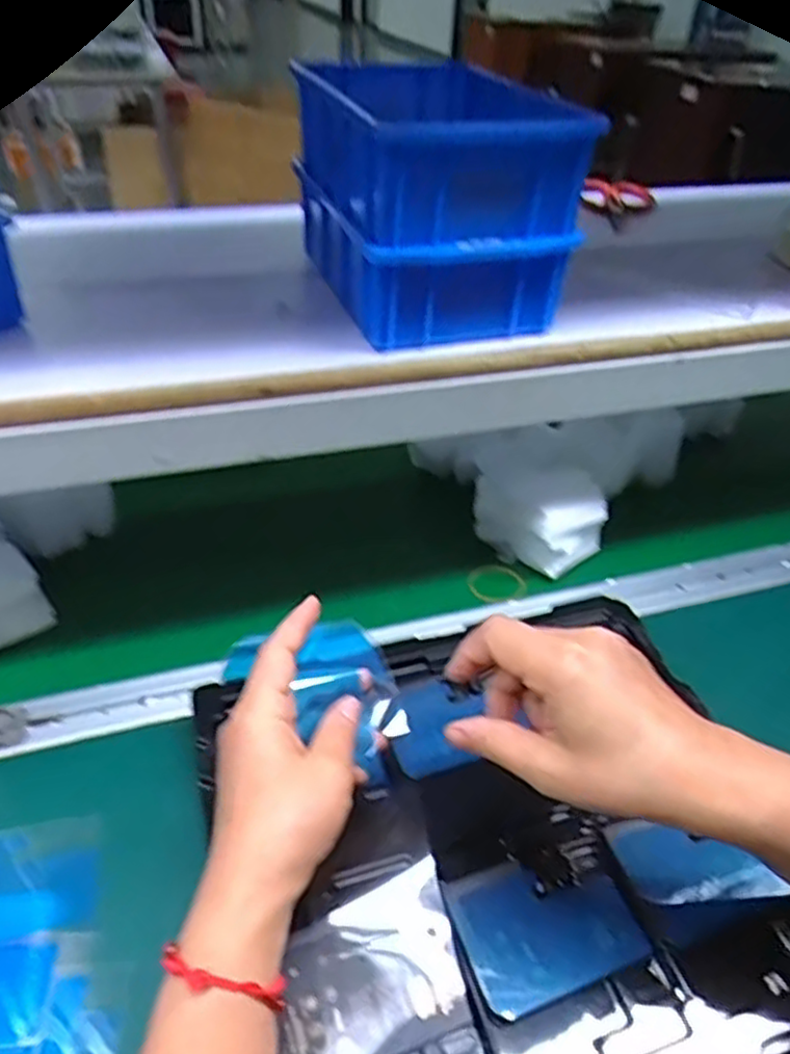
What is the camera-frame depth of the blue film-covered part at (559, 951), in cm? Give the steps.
Edge pixels: (467, 961), (619, 892)
Physical span across the view: about 8.8 cm
Apparent span = sqrt((619 - 467)^2 + (961 - 892)^2) = 167 px
Focal length: about 730 px
Distance = focal length * physical span / apparent span = 730 * 8.8 / 167 = 38.5 cm
